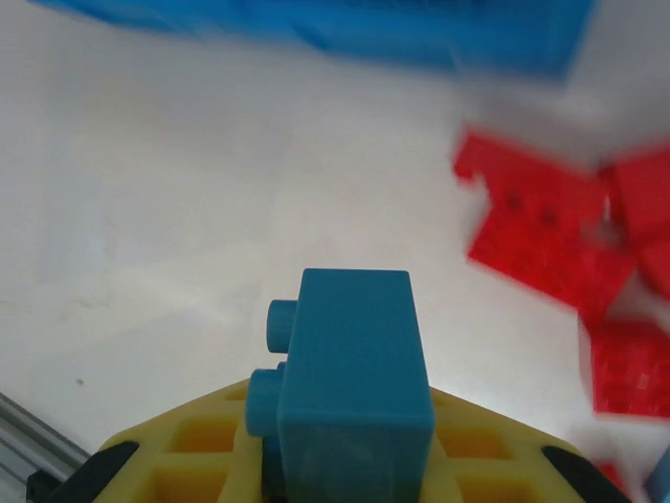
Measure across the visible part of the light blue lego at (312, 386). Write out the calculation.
Physical size ~ 2.6 cm
Edge pixels: (249, 386), (428, 386)
Size in pixels = 428 - 249 = 179 px
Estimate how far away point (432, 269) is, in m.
0.224
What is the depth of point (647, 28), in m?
0.174
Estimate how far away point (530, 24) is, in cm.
14.1
